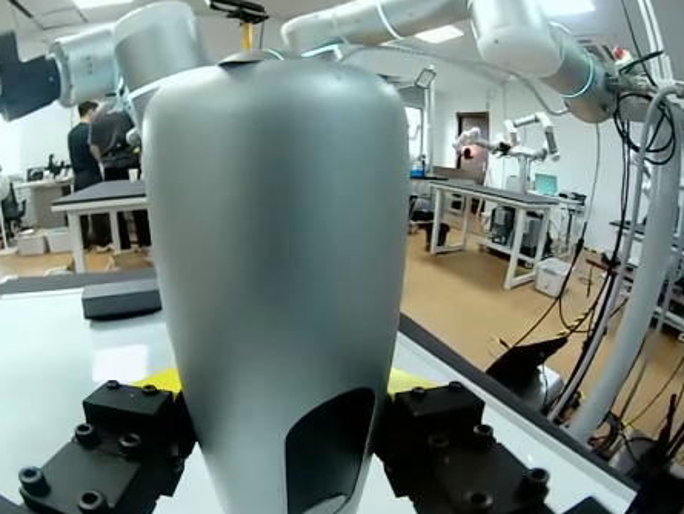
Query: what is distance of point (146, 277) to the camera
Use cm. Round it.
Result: 48 centimeters
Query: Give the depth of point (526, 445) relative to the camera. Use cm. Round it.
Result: 21 centimeters
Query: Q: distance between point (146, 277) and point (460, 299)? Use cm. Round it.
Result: 225 centimeters
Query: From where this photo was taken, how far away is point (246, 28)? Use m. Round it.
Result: 1.13 meters
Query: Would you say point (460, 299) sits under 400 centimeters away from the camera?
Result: yes
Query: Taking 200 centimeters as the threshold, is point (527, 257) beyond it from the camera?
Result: yes
